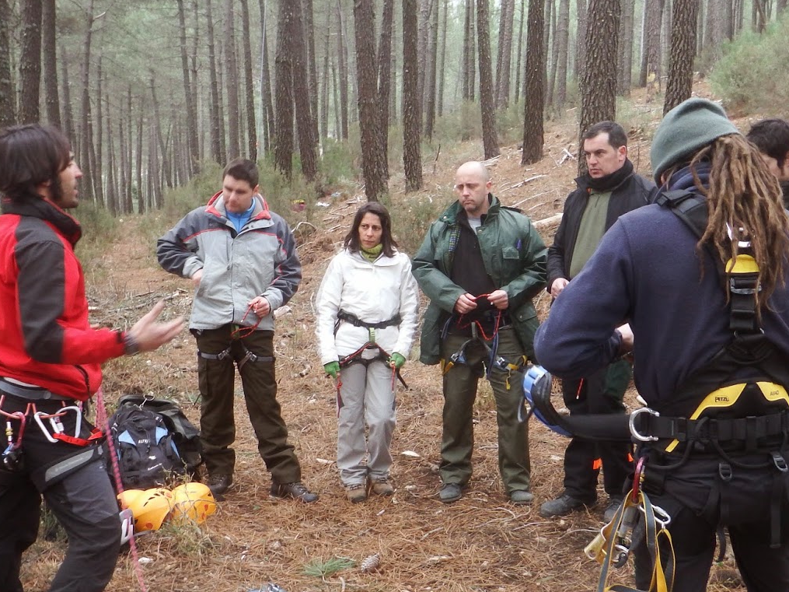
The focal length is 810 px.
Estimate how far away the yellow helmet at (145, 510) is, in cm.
517.6
